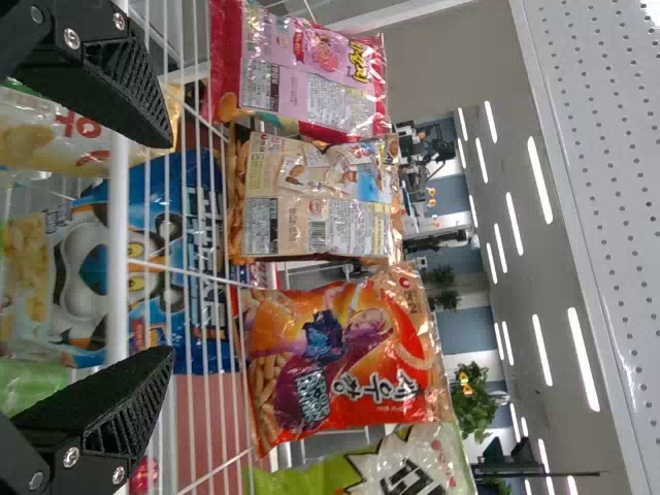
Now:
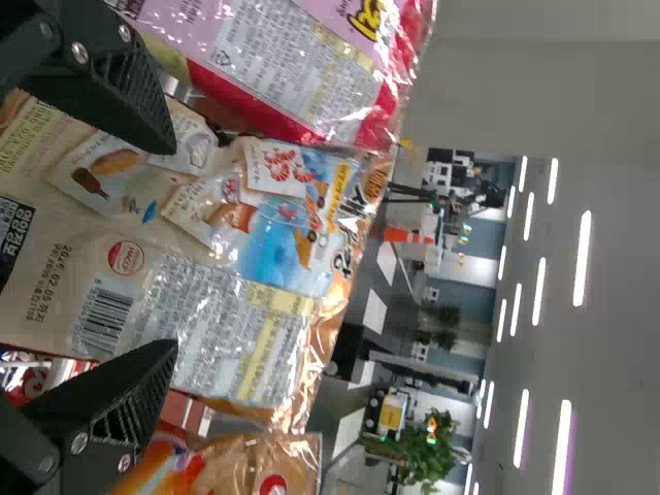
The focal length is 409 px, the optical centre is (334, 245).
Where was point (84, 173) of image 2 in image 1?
[289, 178]
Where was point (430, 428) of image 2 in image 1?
[463, 381]
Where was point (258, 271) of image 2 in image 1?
[366, 197]
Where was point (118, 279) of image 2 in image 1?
[316, 215]
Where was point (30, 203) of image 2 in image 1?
[274, 196]
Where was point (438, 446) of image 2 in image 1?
[476, 395]
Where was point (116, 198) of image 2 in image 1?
[305, 183]
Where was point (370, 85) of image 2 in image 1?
[371, 104]
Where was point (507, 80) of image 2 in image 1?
[423, 54]
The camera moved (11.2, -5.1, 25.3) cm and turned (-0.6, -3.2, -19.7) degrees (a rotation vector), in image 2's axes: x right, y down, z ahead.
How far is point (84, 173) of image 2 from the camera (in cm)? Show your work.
Same point in image 1: (289, 178)
Lens distortion: small
Corrected for the turn = (289, 178) rotated by (0.6, 3.2, 19.7) degrees = (337, 167)
Disparity in x = 337 - 84 = 253 px
Pixels from centre = 337 - 334 = 3 px
Depth = (focal length * move right - pixels from centre * move ahead) / disparity = (409 * 11.2 - 3 * 25.3) / 253 = (4580.8 - 75.9) / 253 = 4504.9 / 253 = 17.8 cm
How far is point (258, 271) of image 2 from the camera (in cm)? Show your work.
Same point in image 1: (366, 197)
Lens distortion: small
Corrected for the turn = (366, 197) rotated by (0.6, 3.2, 19.7) degrees = (404, 210)
Disparity in x = 404 - 258 = 146 px
Pixels from centre = 404 - 334 = 70 px
Depth = (focal length * move right - pixels from centre * move ahead) / disparity = (409 * 11.2 - 70 * 25.3) / 146 = (4580.8 - 1771) / 146 = 2809.8 / 146 = 19.2 cm
